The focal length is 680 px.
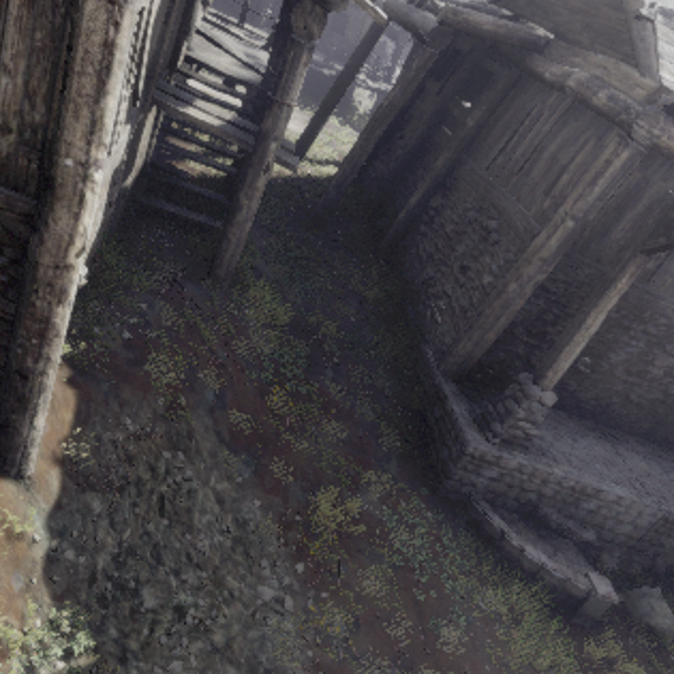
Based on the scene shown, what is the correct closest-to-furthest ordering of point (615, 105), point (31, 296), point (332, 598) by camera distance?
point (31, 296), point (332, 598), point (615, 105)

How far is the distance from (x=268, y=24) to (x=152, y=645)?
28.5 metres

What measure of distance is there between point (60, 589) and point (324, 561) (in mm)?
4078

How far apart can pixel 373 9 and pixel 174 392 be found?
21.7ft

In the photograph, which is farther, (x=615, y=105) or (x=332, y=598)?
(x=615, y=105)

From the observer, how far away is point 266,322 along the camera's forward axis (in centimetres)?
1246

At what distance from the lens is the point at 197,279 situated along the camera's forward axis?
11.9m

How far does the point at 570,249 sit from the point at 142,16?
347 inches

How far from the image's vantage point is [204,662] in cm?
823

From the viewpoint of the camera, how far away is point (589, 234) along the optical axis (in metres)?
13.1

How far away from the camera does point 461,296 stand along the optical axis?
14.5 metres

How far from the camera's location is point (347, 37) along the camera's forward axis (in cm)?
3136

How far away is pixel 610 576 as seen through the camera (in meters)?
13.2

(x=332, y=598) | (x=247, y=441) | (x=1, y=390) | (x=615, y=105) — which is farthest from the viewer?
(x=615, y=105)

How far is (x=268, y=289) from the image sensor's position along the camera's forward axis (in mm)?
13490

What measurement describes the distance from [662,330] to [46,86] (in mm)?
12686

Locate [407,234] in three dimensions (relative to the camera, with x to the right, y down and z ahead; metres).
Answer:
(1.63, -2.59, 17.54)

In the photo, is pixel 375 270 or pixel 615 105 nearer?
pixel 615 105

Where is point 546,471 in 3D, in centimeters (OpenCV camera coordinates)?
(346, 229, 1251)

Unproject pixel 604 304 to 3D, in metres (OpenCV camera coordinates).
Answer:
(4.08, -0.52, 11.60)

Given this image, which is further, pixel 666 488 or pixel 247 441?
pixel 666 488

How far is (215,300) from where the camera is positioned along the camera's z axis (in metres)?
11.8

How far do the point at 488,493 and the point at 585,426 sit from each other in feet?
11.8
